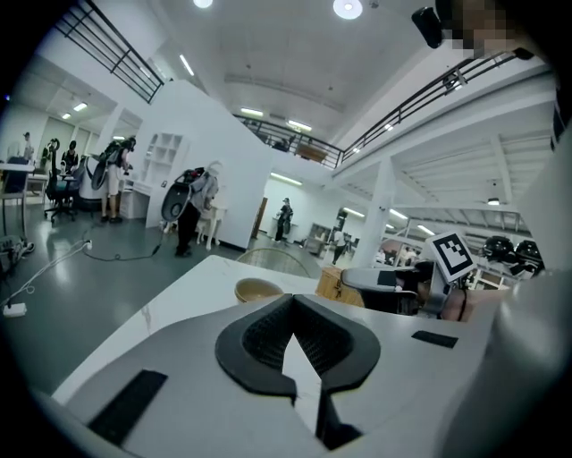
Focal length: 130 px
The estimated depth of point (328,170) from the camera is 13.7 feet.
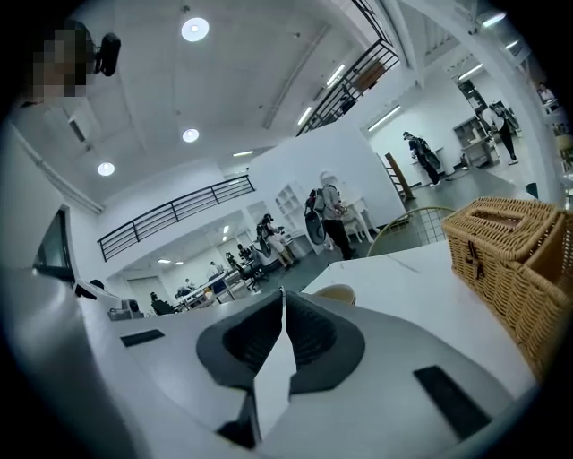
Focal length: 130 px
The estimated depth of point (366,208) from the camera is 7.4 feet.
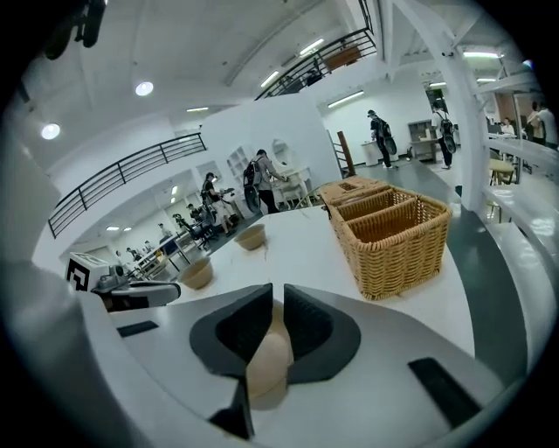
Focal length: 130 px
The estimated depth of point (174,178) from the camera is 12.1 feet.
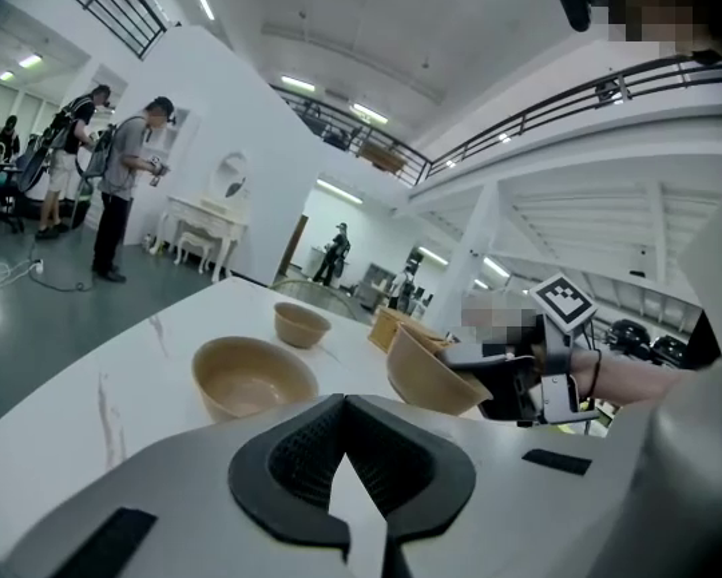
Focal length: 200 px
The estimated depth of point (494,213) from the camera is 6.4 feet.
